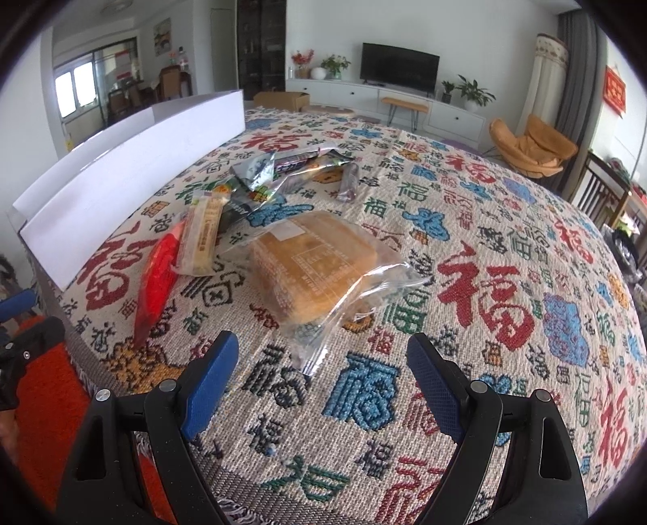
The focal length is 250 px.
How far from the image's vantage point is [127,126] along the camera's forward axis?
1.345 feet

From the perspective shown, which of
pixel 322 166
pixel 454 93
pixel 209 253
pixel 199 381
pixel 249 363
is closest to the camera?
pixel 199 381

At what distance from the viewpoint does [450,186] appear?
0.354 meters

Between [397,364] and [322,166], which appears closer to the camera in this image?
[397,364]

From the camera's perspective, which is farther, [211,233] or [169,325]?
[211,233]

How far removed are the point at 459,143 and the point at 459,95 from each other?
589 millimetres

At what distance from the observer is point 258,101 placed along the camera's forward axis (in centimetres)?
243.5

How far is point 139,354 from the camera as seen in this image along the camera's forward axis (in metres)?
0.152

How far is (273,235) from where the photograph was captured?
0.565ft

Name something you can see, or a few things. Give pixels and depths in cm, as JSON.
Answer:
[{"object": "patterned tablecloth", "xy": [506, 283], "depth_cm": 21.6}, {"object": "cake bag", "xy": [324, 263], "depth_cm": 15.1}]

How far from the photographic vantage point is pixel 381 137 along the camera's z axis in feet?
1.582

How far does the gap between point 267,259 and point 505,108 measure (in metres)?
3.087

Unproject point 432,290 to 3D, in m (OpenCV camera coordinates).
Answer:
(0.100, 0.020, 0.207)

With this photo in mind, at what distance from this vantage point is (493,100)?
5.700 feet

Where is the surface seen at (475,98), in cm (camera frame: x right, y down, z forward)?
(164.3, -179.0, 180.7)

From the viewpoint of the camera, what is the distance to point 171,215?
27.1 cm

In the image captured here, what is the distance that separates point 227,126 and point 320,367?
1.578 feet

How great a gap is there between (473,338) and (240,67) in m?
3.866
